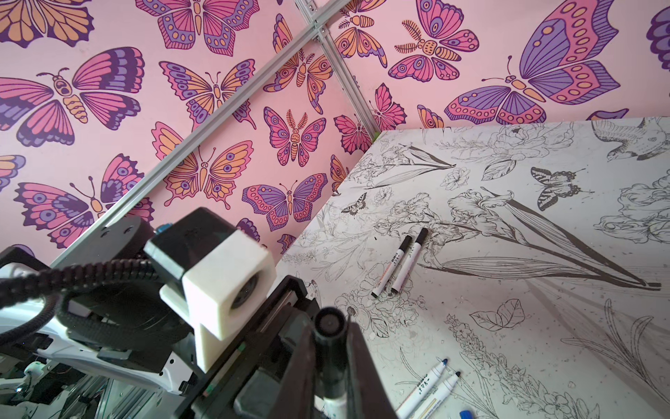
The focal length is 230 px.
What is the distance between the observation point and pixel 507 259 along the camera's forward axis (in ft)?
1.20

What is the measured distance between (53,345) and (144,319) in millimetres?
190

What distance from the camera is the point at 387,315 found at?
0.42 meters

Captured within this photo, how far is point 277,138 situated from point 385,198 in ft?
1.21

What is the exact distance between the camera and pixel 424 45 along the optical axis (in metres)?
0.56

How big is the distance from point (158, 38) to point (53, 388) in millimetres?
1336

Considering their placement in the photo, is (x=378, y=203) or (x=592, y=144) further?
(x=378, y=203)

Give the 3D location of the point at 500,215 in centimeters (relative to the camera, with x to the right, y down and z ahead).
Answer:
(30.2, 1.9, 41.4)

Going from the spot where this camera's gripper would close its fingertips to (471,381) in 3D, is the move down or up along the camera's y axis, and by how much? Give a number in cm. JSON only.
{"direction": "down", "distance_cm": 16.3}

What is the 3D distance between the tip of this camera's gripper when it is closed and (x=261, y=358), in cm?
6.4

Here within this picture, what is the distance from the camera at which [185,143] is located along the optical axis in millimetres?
586

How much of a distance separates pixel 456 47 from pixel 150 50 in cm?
68.8

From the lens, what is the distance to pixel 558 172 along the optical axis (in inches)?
15.81

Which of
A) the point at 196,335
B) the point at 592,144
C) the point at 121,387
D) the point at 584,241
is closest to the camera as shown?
the point at 196,335

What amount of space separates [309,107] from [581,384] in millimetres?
772

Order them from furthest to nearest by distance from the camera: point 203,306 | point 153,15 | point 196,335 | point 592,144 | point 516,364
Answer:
point 153,15, point 592,144, point 516,364, point 196,335, point 203,306

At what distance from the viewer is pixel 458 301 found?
36.9 centimetres

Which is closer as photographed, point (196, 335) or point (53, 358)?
point (196, 335)

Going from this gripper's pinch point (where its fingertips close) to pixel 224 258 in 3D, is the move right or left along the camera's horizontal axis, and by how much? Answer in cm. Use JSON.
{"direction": "left", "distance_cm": 4.2}

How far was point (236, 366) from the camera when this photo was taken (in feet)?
0.44

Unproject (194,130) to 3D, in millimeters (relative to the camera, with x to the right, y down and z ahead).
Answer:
(-337, -174, 592)

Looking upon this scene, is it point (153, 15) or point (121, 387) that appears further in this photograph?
point (121, 387)

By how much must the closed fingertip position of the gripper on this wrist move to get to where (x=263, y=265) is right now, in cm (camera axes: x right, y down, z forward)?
(-2.7, -2.6, 0.7)

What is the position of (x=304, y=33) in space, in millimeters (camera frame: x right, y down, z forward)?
(-69, -463, 686)

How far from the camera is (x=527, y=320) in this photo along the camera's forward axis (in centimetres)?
30.7

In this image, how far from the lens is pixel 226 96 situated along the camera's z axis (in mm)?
638

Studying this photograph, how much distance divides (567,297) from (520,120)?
381 millimetres
